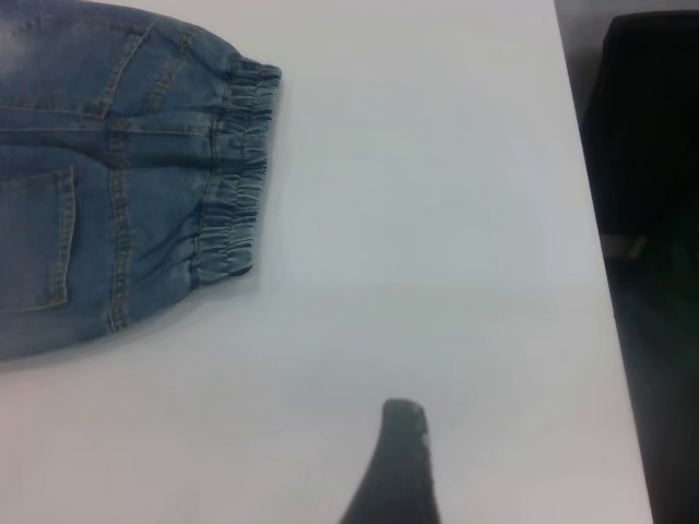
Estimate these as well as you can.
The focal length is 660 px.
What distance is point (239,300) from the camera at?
46.8 centimeters
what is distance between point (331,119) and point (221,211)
13.4 centimeters
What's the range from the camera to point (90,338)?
44.3 centimeters
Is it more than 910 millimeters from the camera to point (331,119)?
No
